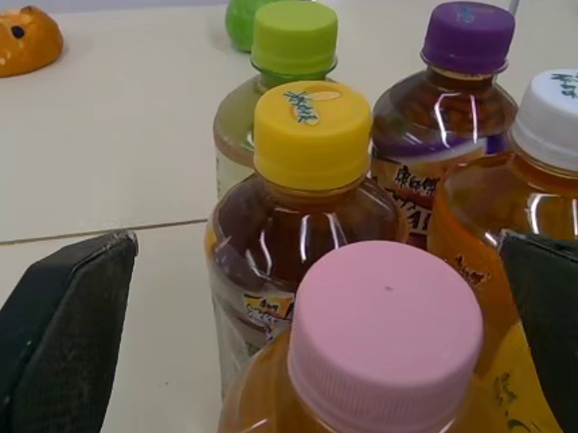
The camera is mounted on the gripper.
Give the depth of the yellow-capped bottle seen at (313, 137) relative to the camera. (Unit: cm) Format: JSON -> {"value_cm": 12.3}
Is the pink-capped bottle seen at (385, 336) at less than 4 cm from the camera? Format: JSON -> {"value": false}
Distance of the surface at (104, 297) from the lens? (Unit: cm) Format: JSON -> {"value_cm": 8.4}
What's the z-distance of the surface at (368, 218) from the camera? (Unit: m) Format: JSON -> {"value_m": 0.144}
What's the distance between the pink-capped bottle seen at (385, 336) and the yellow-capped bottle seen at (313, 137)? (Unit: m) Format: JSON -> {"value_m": 0.057}
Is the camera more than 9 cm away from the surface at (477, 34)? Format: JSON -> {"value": true}
